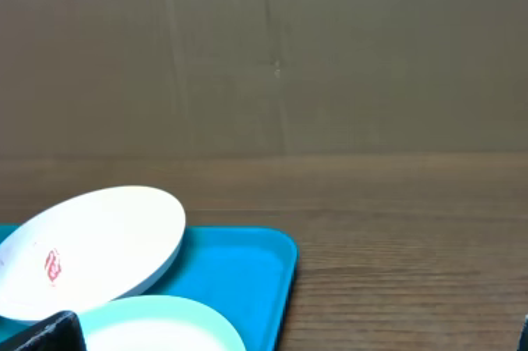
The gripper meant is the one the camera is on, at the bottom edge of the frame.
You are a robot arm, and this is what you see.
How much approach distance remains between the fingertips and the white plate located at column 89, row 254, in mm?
298 millimetres
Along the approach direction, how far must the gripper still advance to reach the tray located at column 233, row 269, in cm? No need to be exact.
27 centimetres
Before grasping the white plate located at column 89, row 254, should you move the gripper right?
nope
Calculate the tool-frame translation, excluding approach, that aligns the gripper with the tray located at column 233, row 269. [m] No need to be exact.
left: 0.06 metres, down: 0.18 metres
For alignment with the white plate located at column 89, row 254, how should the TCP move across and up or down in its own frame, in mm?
left: 209 millimetres, down: 189 millimetres
